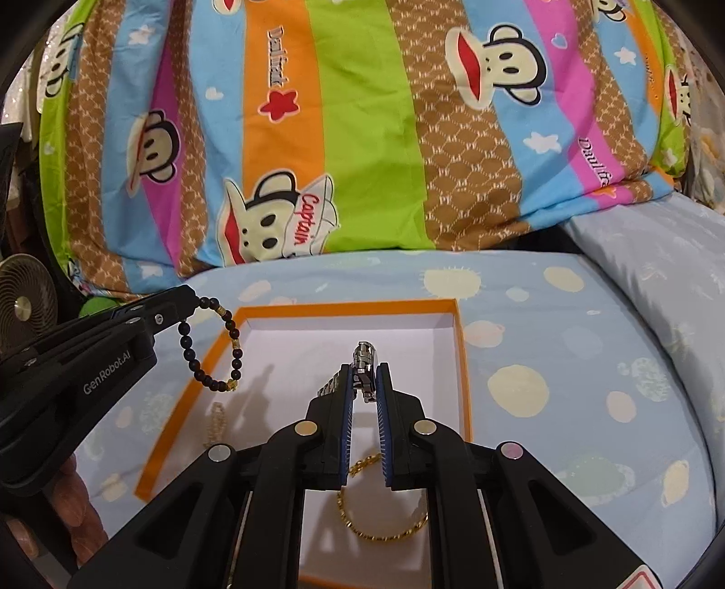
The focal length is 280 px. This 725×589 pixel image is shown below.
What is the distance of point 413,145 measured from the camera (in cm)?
36.5

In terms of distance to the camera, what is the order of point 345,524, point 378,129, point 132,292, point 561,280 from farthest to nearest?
1. point 132,292
2. point 378,129
3. point 561,280
4. point 345,524

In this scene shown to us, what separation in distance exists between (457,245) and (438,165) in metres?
0.13

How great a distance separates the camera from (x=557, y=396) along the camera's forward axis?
0.16m

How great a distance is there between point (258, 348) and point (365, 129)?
34.3cm

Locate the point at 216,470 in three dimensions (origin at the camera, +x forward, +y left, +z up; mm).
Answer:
(56, 38, -43)

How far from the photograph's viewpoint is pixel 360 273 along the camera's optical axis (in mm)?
329

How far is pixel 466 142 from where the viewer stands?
35.4 cm

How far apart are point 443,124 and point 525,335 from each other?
342 mm

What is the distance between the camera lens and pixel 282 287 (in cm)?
33.5

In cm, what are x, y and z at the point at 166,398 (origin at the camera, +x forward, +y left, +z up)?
(21.5, 19.5, -9.2)

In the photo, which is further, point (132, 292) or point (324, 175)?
point (132, 292)

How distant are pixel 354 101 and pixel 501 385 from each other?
441mm

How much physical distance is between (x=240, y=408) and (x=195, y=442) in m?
0.05

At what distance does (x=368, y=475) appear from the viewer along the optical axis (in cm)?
14.7

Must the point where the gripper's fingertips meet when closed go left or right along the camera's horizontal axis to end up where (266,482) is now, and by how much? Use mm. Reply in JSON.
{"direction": "left", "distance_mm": 25}

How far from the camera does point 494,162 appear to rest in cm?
34.0

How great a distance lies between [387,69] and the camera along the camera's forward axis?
342 millimetres

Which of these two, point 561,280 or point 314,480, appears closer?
point 314,480

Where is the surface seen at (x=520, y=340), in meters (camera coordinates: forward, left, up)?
(0.208, -0.131, -0.030)

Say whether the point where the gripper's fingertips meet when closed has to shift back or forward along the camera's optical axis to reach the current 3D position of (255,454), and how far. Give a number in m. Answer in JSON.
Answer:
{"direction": "back", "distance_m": 0.059}

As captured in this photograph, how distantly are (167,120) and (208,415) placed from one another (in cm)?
64.8

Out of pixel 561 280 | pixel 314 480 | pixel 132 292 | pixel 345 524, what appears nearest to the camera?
pixel 314 480

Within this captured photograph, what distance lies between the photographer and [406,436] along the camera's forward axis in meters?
0.08

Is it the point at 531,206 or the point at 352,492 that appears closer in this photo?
the point at 352,492

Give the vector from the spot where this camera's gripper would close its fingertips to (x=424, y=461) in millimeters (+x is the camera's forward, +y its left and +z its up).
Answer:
(-61, -16, -7)

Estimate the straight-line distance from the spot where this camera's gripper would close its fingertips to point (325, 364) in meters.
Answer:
0.10
